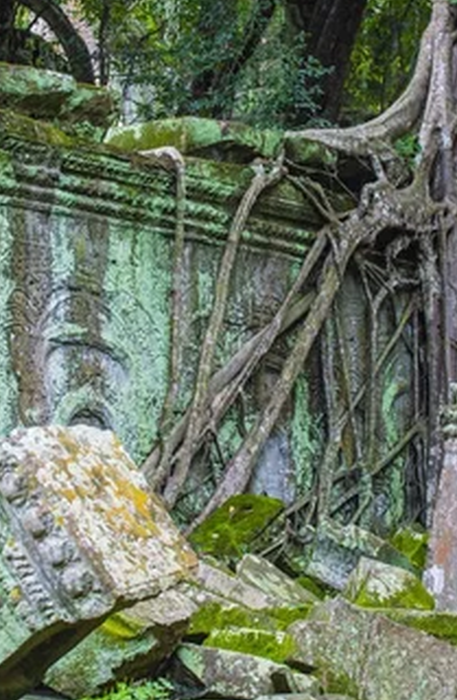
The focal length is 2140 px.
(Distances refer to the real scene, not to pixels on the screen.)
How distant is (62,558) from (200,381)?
4579mm

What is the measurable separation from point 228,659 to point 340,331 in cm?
460

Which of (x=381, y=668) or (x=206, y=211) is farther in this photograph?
(x=206, y=211)

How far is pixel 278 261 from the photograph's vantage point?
30.7 ft

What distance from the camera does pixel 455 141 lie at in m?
9.74

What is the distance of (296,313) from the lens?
9.22 metres

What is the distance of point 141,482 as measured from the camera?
182 inches

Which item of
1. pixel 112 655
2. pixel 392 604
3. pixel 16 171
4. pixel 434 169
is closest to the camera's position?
pixel 112 655

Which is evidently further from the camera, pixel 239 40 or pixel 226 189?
pixel 239 40

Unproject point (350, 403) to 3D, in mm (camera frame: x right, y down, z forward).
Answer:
(535, 233, 9369)

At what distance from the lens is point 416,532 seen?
28.8ft

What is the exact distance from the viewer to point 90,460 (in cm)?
448

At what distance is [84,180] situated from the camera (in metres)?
8.47

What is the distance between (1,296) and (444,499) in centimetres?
192

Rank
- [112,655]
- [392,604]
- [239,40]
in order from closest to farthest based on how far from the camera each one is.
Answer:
[112,655]
[392,604]
[239,40]

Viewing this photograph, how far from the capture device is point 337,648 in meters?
5.13

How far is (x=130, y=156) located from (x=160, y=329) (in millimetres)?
722

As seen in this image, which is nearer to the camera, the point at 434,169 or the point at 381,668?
the point at 381,668

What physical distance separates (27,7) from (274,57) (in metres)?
2.23

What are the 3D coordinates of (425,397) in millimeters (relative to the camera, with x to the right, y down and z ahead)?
(885, 211, 9650)

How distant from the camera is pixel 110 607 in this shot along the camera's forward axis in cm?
417

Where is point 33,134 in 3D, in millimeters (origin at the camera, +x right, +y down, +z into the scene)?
(-750, -829, 8217)

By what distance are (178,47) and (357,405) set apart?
3158 millimetres
